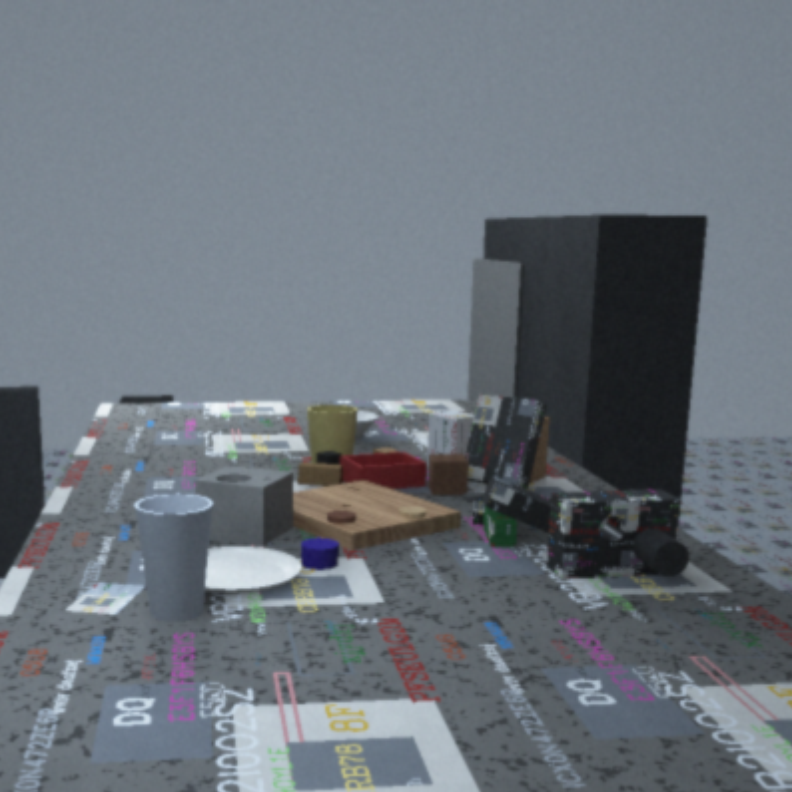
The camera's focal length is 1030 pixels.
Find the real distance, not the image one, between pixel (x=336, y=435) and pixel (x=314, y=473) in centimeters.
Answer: 13
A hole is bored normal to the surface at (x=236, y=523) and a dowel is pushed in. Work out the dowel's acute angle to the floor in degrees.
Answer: 0
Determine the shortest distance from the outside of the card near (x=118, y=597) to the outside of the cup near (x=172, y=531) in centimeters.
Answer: 3
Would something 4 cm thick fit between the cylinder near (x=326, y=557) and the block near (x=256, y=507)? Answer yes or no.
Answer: Yes.
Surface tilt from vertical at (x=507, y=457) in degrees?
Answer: 22
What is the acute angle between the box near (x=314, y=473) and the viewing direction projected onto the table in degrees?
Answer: 78
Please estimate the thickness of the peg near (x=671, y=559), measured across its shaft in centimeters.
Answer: 4
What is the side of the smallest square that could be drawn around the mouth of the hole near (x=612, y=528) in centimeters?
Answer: 3
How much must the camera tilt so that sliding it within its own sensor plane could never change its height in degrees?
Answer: 81
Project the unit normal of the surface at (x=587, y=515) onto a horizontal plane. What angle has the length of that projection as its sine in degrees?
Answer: 90
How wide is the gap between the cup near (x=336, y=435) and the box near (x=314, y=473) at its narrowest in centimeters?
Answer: 11
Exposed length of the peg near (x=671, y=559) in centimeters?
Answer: 5
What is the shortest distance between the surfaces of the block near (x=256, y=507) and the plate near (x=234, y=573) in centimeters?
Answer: 4
